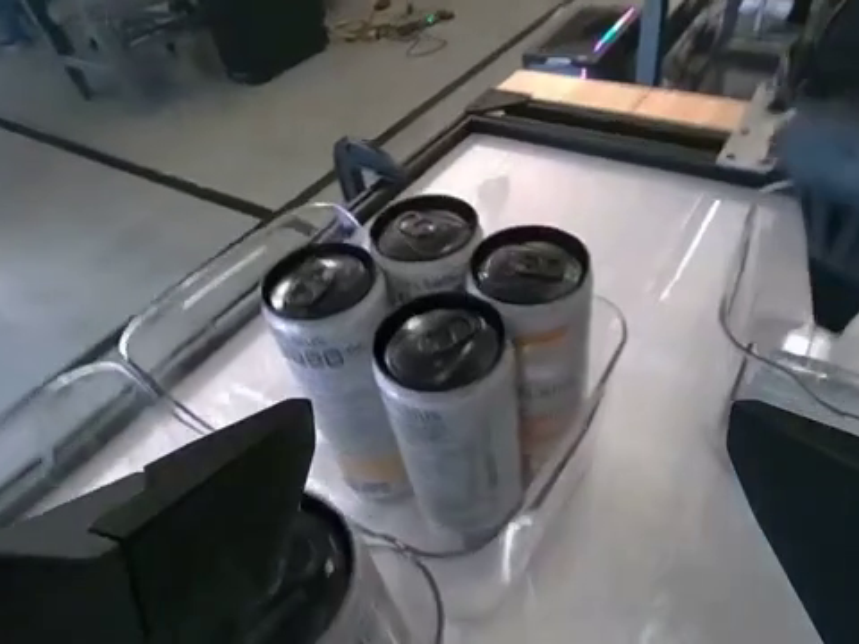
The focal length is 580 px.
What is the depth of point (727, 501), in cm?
34.1
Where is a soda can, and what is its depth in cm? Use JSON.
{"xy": [530, 276], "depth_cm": 25.9}
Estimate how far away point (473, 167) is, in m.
0.644
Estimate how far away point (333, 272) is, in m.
0.276
